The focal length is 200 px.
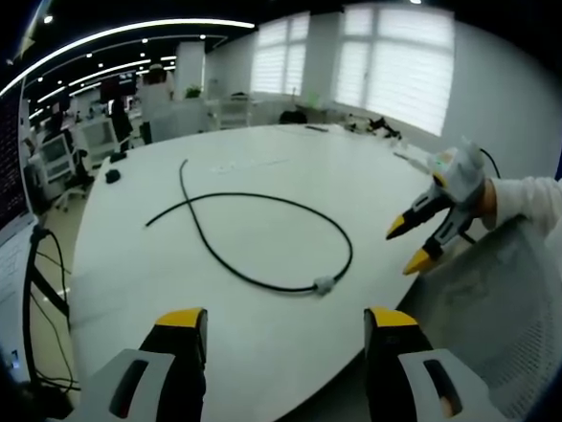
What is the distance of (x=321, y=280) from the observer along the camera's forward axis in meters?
0.286

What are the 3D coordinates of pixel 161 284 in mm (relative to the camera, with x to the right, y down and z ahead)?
(-188, 113, 262)

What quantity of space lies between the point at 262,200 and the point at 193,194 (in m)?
0.180

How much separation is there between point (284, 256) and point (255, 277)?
6.7cm

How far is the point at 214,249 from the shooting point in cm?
34.2

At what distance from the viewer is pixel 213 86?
4764 mm

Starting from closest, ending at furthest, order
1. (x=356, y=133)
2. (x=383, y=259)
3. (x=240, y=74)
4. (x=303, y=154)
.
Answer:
(x=383, y=259)
(x=303, y=154)
(x=356, y=133)
(x=240, y=74)

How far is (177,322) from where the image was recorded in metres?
0.079

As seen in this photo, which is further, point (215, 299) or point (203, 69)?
point (203, 69)

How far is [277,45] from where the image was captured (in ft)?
9.212

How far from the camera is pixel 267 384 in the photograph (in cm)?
16.7

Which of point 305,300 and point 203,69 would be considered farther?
point 203,69

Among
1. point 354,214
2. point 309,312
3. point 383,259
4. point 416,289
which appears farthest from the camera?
point 354,214

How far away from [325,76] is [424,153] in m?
1.901

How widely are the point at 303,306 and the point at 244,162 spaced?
0.555 metres

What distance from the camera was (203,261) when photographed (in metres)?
0.315

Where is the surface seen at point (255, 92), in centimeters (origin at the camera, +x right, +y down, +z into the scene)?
(-54.3, -248.6, 369.0)

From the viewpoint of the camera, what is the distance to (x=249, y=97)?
303.0cm

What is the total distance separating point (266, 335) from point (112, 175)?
70.5cm

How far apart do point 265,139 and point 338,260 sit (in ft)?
2.656

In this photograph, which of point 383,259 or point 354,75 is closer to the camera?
point 383,259

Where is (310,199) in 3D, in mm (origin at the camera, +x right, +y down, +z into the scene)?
(76, -30, 516)

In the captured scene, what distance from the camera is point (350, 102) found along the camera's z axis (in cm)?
233.2
